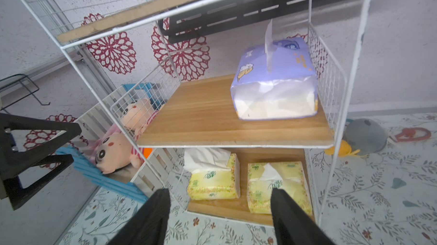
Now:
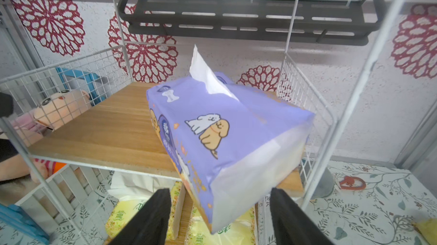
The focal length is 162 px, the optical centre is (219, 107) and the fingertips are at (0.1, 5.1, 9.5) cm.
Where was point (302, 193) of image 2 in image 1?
[333, 141]
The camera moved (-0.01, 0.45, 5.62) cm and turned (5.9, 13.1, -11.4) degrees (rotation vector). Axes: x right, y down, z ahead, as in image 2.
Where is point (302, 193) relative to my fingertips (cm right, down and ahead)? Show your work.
In image 1: (333, 141)
Lens distortion: small
With the camera's turn undone = (333, 141) rotated by (-5.9, -13.1, 11.4) degrees = (278, 171)
Parallax in x = 278 - 302 = -24 px
Pixels from centre = 278 - 219 = 59 px
Depth = (focal length * move right - pixels from centre * move ahead) / parallax = (162 * (-0.01) - 59 * 5.62) / (-24) = (-1.62 - 331.58) / (-24) = -333.2 / (-24) = 13.9 cm
Right of the camera ~ 7.1 cm
Down from the camera ~ 6.9 cm
Offset = (right, down, depth) - fingertips = (7.1, 6.9, 13.9) - (0.1, 5.1, 9.5) = (7.0, 1.8, 4.4) cm
Would the fingertips close on that exact spot? no
